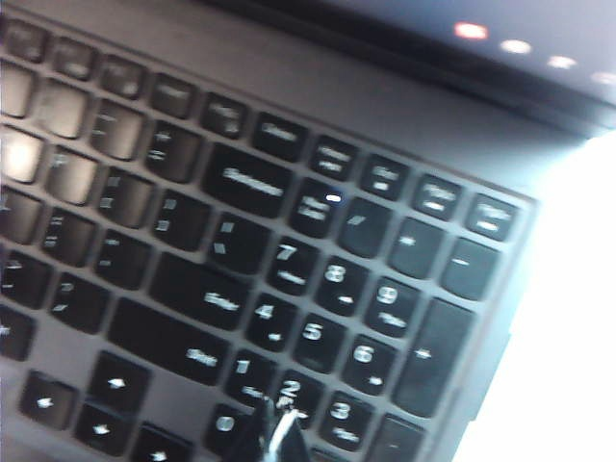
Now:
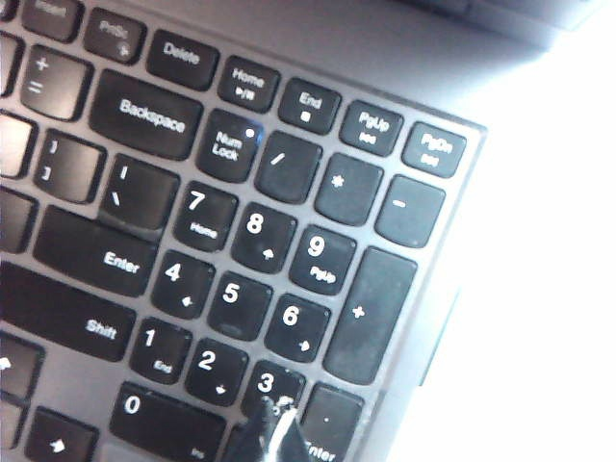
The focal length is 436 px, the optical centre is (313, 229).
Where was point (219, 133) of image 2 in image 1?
[308, 197]
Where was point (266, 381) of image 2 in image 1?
[341, 410]
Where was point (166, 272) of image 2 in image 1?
[258, 311]
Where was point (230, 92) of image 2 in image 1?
[317, 164]
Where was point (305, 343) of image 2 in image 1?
[377, 378]
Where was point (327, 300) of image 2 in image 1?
[396, 342]
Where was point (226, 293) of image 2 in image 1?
[308, 331]
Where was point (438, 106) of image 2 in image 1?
[496, 181]
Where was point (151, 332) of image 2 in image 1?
[244, 362]
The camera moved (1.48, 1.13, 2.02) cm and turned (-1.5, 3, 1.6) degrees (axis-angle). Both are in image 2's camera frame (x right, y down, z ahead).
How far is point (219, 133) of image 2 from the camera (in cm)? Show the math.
Same point in image 1: (308, 197)
Lens distortion: small
With the camera's turn undone = (308, 197) rotated by (1.5, -3, -1.6) degrees = (284, 186)
Shift in x = 284 - 219 = 65 px
Pixels from centre = 284 - 313 = -29 px
Depth = (focal length * move right - pixels from centre * move ahead) / shift = (436 * 1.48 - (-29) * 2.02) / 65 = (645.28 - (-58.58)) / 65 = 703.86 / 65 = 10.8 cm
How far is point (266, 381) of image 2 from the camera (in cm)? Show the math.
Same point in image 1: (341, 410)
Lens distortion: small
With the camera's turn undone = (341, 410) rotated by (1.5, -3, -1.6) degrees = (323, 396)
Shift in x = 323 - 266 = 57 px
Pixels from centre = 323 - 313 = 10 px
Depth = (focal length * move right - pixels from centre * move ahead) / shift = (436 * 1.48 - 10 * 2.02) / 57 = (645.28 - 20.2) / 57 = 625.08 / 57 = 11.0 cm
